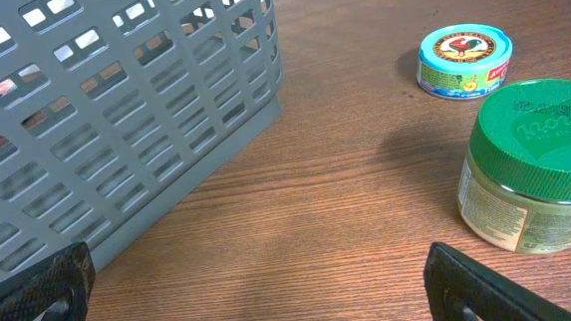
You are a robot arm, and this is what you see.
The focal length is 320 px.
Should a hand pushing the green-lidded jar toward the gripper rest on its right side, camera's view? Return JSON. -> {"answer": "yes"}
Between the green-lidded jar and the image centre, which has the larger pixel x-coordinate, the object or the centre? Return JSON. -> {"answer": "the object"}
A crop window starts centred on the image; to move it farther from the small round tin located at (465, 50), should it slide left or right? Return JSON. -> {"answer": "left"}
